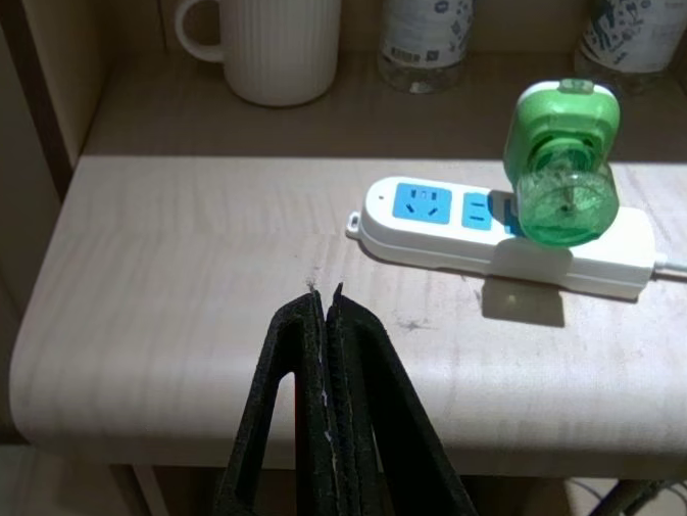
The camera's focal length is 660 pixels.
### If the arm is centered on the strip and needs to be centered on the vaporizer, does it move right or left in the camera view?
right

### Going by the picture, should the vaporizer be shifted right or left to make it less off-centre?
left

